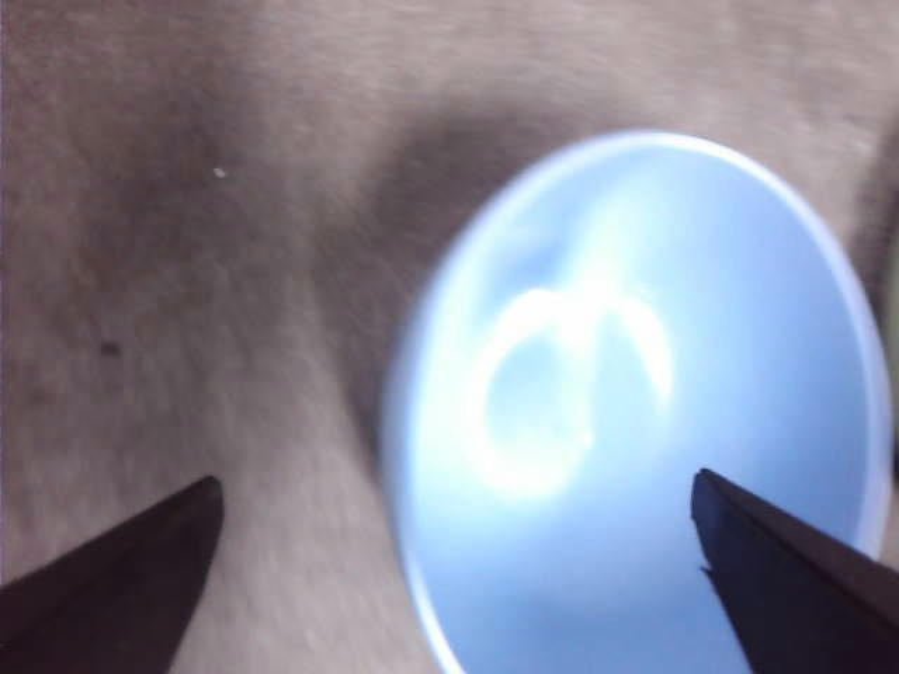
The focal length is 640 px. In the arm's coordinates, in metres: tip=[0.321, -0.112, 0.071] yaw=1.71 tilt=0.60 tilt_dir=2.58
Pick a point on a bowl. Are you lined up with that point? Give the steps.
Bowl: pixel (631, 406)
Spot straight below the gripper: (384, 464)
Error right in the image ≈ 0.076 m
Error up in the image ≈ 0.015 m
Image right, in the arm's axes = (cos(yaw), sin(yaw)) = (cos(1.71), sin(1.71)) = (-0.139, 0.990)
Image up, in the arm's axes = (-sin(yaw), cos(yaw)) = (-0.990, -0.139)
Move = error right × image right + error up × image up = 0.076 × (-0.139, 0.990) + 0.015 × (-0.990, -0.139) = (-0.025, 0.073) m
Goal = tip + move = (0.321, -0.112) + (-0.025, 0.073) = (0.296, -0.039) m
Distance to move = √((-0.025)² + 0.073²) = 0.077 m
Lined up (within 0.02 m)? 0.077 ≥ 0.02, so no
